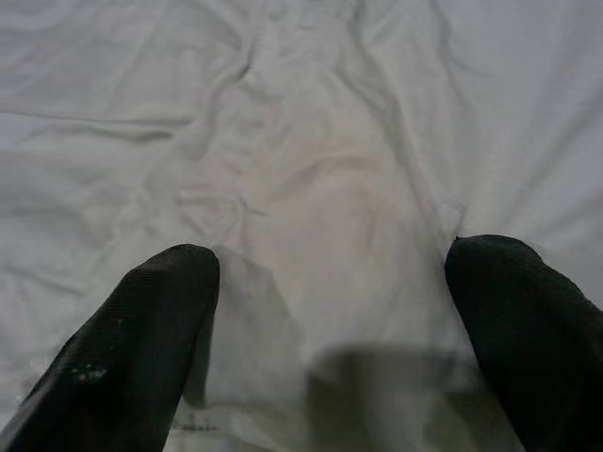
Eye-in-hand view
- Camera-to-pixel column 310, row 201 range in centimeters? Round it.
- 11 cm
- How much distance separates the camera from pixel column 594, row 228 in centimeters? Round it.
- 10 cm
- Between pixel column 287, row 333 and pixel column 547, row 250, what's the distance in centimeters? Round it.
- 7 cm
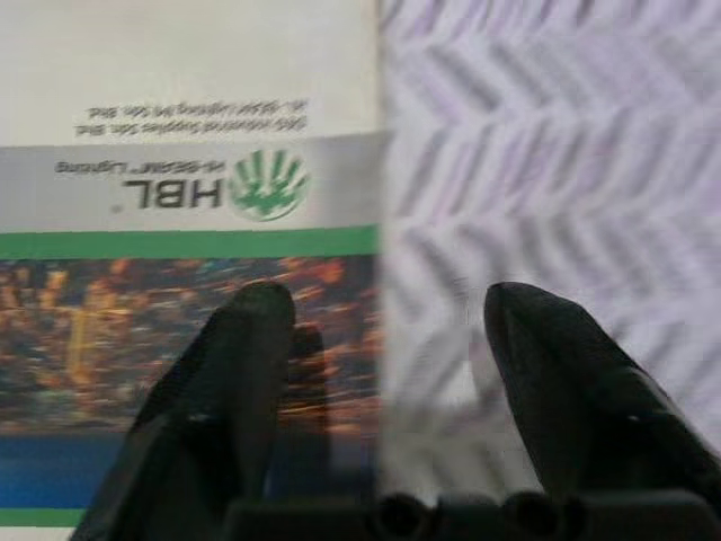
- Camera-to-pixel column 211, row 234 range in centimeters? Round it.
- 14 cm
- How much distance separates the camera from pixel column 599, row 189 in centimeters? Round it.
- 15 cm
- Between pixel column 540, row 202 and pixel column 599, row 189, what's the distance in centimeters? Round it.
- 2 cm
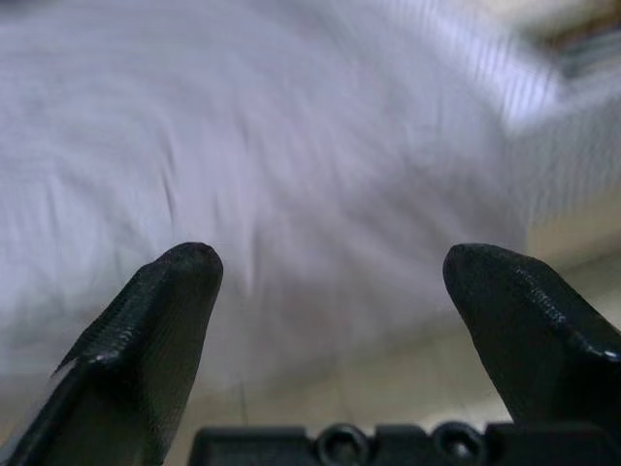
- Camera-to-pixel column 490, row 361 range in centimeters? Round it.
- 8 cm
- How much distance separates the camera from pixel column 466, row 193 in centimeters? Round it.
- 41 cm
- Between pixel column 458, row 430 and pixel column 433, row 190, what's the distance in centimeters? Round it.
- 37 cm
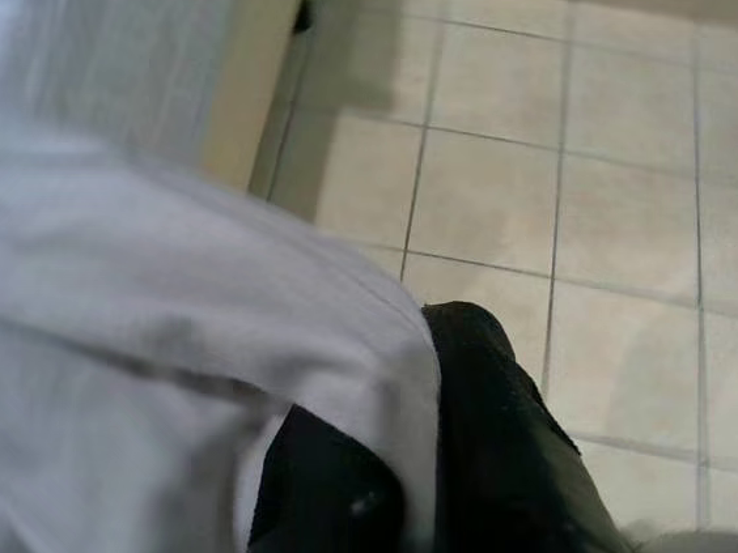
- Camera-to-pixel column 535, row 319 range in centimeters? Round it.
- 66 cm
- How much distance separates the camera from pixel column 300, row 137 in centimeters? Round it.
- 75 cm
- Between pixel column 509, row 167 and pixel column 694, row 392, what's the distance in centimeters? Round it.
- 37 cm
